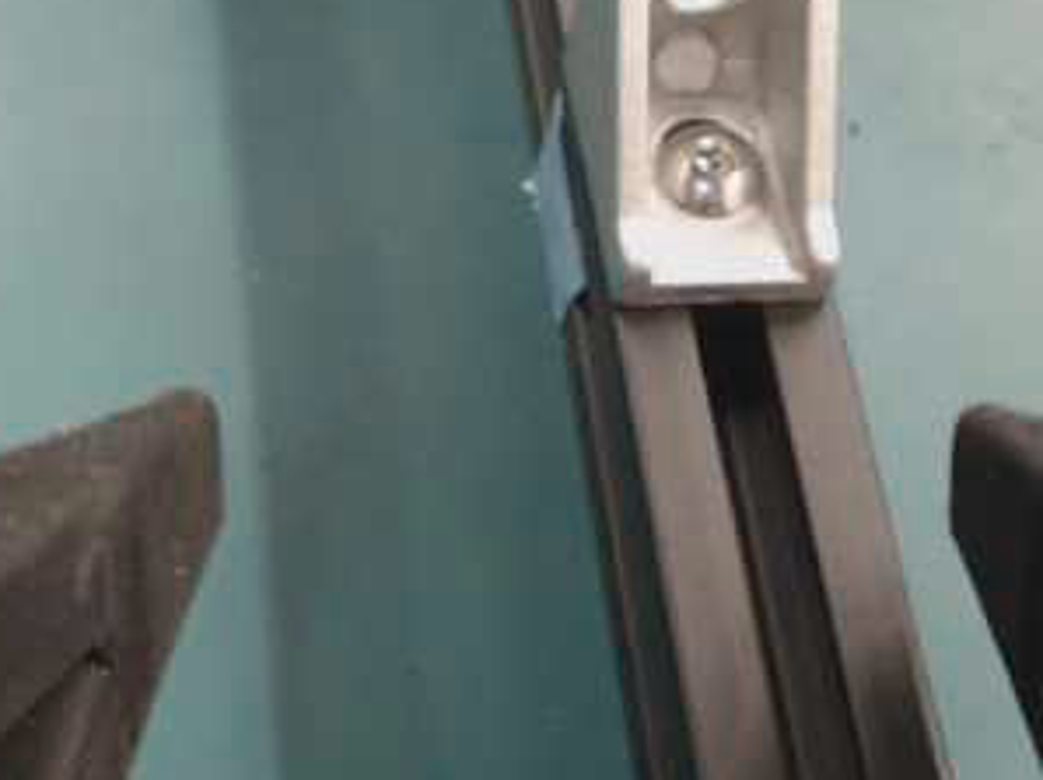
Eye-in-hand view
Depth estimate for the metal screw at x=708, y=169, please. About 18.7 centimeters
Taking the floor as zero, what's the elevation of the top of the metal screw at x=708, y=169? About 4.1 centimeters
